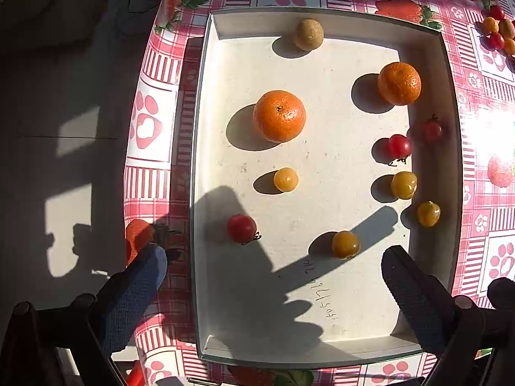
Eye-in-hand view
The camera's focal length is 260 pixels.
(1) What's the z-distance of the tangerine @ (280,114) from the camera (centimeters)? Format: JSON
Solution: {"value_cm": 17.9}
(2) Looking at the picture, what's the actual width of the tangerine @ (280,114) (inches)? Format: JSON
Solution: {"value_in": 1.5}
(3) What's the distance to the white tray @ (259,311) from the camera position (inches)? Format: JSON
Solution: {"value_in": 8.0}
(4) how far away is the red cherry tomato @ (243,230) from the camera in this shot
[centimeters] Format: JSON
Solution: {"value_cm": 18.9}
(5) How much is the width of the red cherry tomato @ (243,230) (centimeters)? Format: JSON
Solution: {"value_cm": 2.2}
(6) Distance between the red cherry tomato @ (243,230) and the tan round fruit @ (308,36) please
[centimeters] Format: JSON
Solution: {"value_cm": 16.5}
